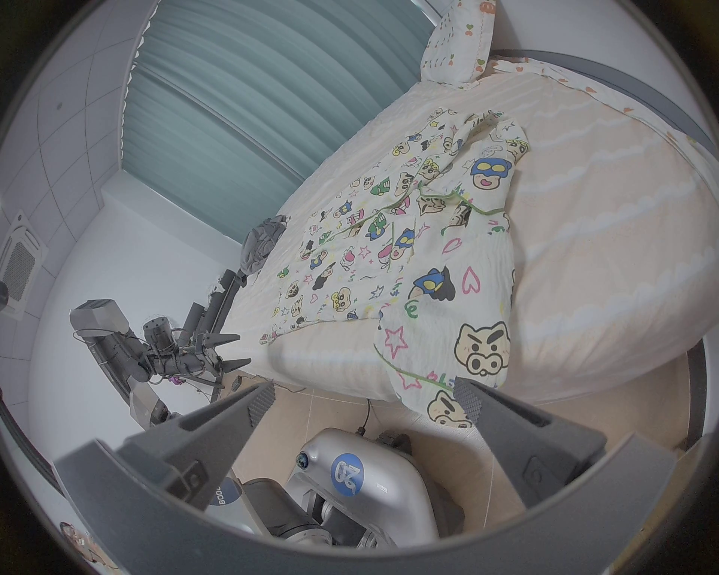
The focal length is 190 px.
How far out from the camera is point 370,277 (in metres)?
0.276

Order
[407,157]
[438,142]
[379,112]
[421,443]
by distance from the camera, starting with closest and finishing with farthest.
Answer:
[438,142] < [407,157] < [421,443] < [379,112]

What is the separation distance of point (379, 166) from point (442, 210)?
0.284 metres

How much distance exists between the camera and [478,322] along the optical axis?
136 millimetres

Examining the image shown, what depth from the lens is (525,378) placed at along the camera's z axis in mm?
126

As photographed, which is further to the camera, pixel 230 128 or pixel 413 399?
pixel 230 128

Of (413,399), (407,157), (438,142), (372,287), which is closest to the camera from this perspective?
(413,399)

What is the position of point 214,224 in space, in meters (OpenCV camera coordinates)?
(-2.047, -0.893, 2.270)

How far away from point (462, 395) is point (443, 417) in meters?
0.071

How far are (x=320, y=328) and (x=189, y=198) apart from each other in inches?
114.28

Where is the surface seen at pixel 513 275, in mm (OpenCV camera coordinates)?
(123, -10, 130)

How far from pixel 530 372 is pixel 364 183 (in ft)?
1.570

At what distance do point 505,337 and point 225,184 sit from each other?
259.0 centimetres

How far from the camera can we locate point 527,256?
14.1 cm

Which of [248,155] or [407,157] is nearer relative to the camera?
[407,157]

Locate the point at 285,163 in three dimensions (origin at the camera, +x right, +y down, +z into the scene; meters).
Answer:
(-0.701, -1.184, 1.580)

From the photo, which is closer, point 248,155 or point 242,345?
point 242,345

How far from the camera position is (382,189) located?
369 millimetres

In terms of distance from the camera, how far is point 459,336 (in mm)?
143

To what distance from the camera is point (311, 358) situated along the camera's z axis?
0.307 meters

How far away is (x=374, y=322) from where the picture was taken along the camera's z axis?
0.237m

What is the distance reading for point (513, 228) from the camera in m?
0.156

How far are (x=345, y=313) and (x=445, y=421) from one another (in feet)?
0.623
